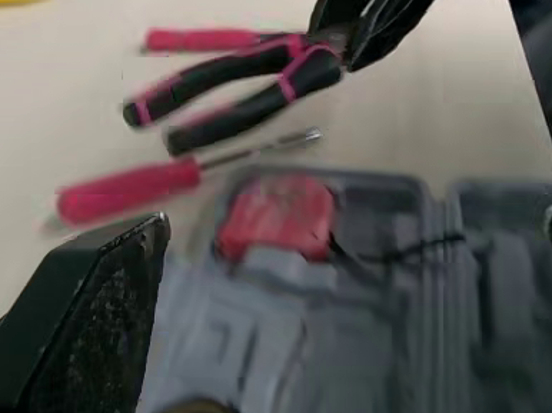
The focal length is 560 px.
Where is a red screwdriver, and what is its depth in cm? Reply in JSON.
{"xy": [127, 190], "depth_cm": 33.2}
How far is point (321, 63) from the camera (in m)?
0.28
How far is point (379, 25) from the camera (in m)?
0.28
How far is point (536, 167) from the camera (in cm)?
34.9
